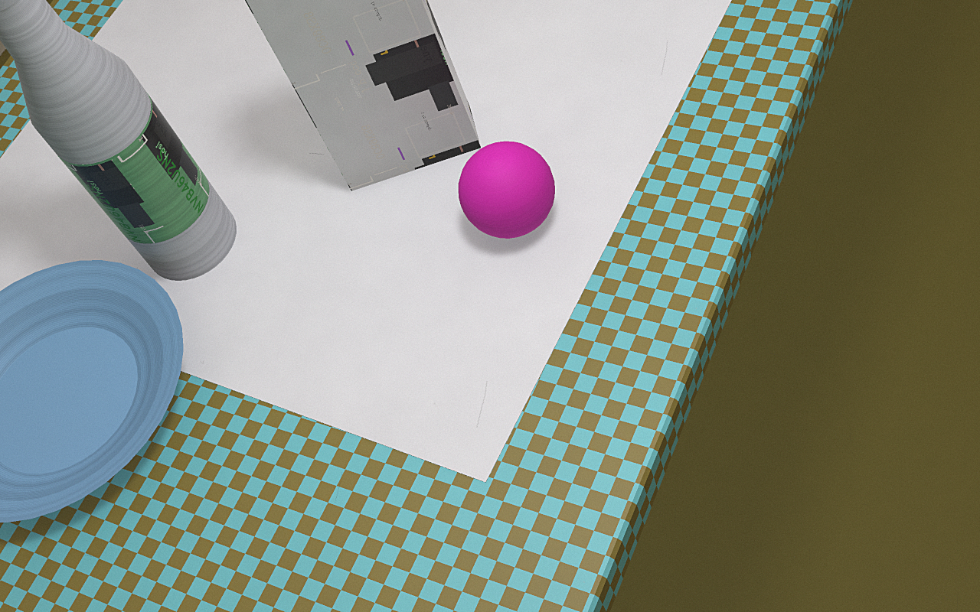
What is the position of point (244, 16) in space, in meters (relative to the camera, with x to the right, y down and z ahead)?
(-0.175, -0.206, 0.904)

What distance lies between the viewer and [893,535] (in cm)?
140.2

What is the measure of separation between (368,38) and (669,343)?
0.760ft

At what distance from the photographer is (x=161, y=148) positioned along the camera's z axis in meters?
0.709

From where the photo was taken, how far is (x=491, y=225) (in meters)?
0.704

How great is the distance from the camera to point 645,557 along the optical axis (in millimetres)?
1461

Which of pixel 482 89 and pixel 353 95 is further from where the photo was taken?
pixel 482 89

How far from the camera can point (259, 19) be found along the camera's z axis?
66.6 centimetres

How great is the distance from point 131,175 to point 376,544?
24.5cm

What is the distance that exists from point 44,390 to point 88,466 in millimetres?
72

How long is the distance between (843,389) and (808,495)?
14.4 centimetres

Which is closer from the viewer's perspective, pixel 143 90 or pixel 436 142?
pixel 143 90

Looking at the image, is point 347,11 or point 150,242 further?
point 150,242

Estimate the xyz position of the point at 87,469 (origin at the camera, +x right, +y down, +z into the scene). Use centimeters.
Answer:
(-22.5, 9.1, 71.0)

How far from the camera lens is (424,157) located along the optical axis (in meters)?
0.775

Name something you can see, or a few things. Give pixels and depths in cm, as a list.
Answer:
- plate (80,379): 75.5 cm

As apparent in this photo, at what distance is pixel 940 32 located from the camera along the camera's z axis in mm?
1765

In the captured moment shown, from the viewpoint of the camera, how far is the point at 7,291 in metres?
0.785
